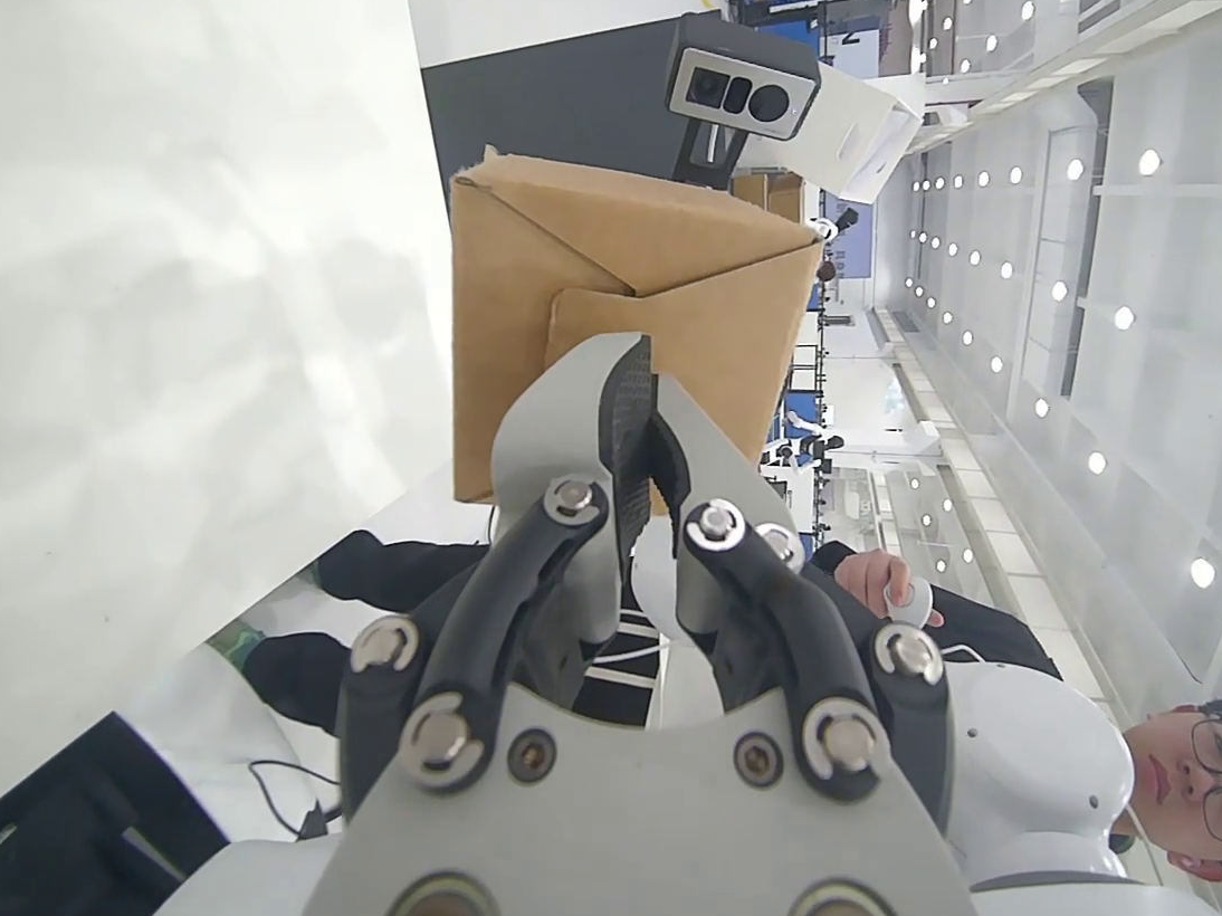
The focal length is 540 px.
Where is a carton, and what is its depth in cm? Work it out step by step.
Position in the image: (619, 245)
Edges: (453, 329), (798, 327)
Span in pixels = sqrt((798 - 453)^2 + (329 - 327)^2) = 345 px
Real span ≈ 8.4 cm
Distance = focal length * real span / span in pixels = 540 * 8.4 / 345 = 13.1 cm
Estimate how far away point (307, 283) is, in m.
0.43
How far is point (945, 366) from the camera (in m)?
6.94
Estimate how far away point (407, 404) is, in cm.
53.6
